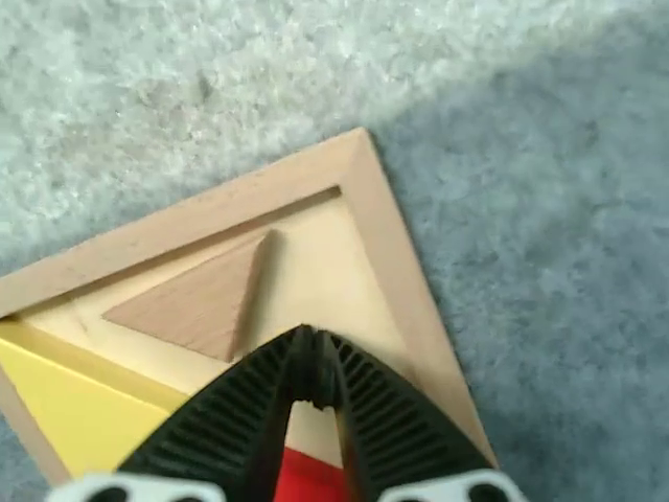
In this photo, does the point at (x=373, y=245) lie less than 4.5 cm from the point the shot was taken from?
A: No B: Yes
A
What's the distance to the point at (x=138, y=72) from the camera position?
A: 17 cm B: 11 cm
B
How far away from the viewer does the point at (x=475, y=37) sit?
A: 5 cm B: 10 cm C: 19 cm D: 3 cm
B
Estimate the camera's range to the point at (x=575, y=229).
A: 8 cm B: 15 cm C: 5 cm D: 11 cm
D
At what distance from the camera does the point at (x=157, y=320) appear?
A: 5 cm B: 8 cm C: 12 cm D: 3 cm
C
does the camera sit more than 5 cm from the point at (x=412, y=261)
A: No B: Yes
B
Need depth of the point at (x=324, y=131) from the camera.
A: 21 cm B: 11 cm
B
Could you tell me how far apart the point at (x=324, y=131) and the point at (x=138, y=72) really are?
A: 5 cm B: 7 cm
A
